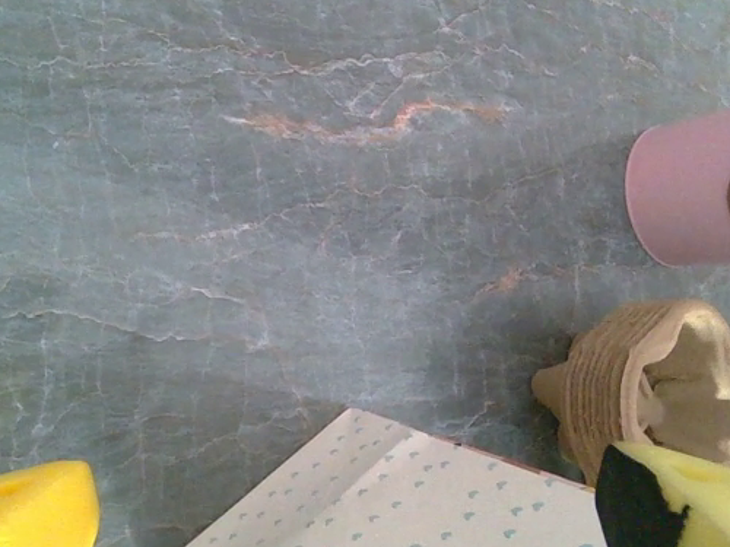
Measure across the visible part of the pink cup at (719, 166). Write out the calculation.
True span ≈ 9.8 cm
Edges: (717, 112), (724, 262)
Span in pixels = √((724 − 717)² + (262 − 112)²) = 150 px
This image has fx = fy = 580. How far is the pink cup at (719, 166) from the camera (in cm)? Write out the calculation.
Distance = focal length × true span / span in pixels = 580 × 9.8 / 150 = 37.9 cm
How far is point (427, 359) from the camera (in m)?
0.30
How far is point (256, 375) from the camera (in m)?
0.26
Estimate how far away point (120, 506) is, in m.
0.23
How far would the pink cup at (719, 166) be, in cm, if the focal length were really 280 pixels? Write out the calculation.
Distance = focal length × true span / span in pixels = 280 × 9.8 / 150 = 18.3 cm
